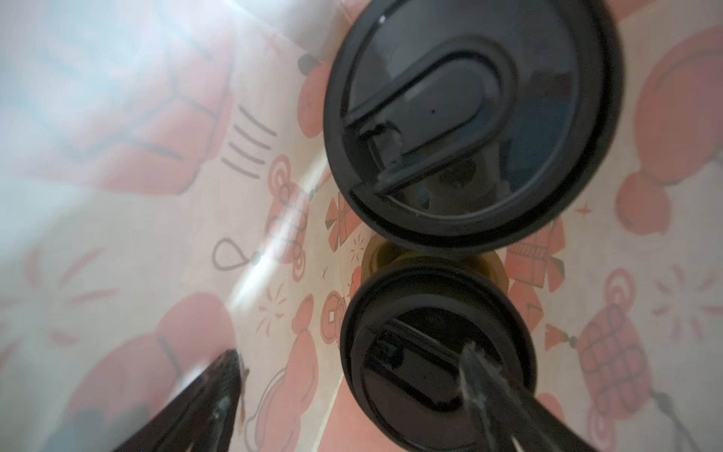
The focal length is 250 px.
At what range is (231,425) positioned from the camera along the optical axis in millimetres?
86

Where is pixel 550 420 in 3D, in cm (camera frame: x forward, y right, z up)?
(5.9, 4.7, -4.5)

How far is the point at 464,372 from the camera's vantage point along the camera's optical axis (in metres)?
0.093

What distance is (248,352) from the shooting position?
0.439ft

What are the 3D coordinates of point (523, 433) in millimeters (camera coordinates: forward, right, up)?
(62, 42, -51)

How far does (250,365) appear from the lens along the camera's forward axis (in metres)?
0.134

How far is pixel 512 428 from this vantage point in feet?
0.220

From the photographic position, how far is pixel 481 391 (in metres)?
0.081

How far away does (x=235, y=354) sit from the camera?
92 millimetres

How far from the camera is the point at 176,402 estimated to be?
6.8 centimetres

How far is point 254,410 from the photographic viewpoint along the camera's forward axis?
0.439 feet
